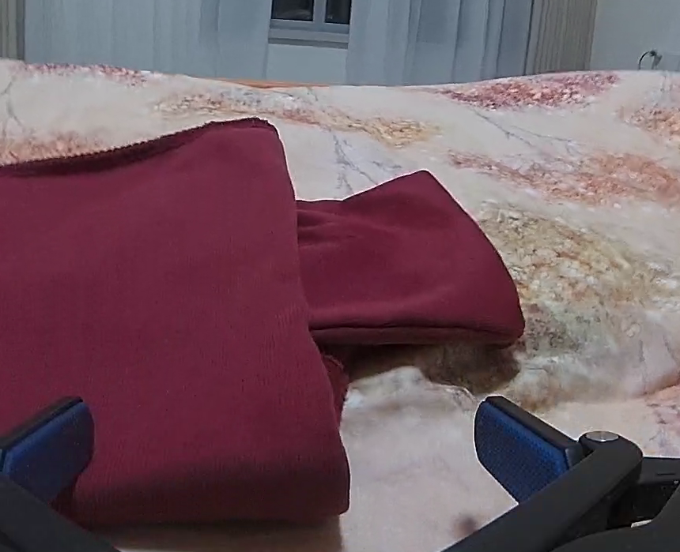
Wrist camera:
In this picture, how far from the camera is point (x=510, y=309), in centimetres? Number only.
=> 24.3
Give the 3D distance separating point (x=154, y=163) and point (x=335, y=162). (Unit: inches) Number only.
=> 6.2
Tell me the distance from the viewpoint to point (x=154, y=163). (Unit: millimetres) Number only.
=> 322
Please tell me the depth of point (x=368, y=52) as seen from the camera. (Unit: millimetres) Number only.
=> 2540
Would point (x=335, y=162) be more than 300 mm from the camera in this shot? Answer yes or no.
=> yes
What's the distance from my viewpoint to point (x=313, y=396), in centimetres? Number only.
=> 17.1
